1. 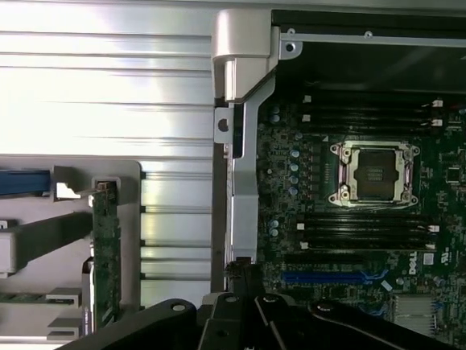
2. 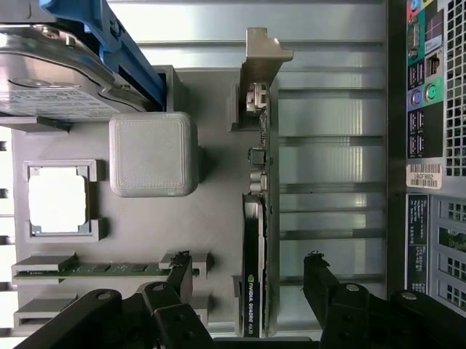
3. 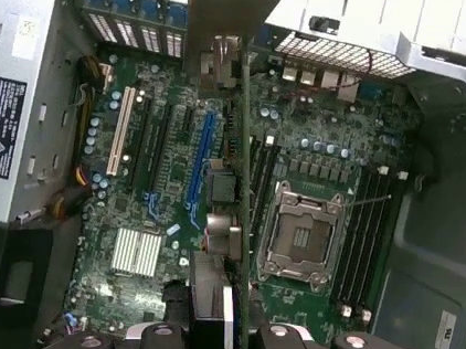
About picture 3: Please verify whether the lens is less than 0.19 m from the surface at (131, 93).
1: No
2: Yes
1
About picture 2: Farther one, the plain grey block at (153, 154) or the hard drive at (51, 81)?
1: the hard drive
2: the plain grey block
1
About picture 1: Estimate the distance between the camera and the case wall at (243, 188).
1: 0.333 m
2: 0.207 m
2
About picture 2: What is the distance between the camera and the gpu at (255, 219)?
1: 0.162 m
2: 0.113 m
1
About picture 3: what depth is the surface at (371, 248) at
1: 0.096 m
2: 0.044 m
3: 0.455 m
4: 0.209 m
3
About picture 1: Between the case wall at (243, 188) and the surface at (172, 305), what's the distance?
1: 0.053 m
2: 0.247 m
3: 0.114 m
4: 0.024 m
3
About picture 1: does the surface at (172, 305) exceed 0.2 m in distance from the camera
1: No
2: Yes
1
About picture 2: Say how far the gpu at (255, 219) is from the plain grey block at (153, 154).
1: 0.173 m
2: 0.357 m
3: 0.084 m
3
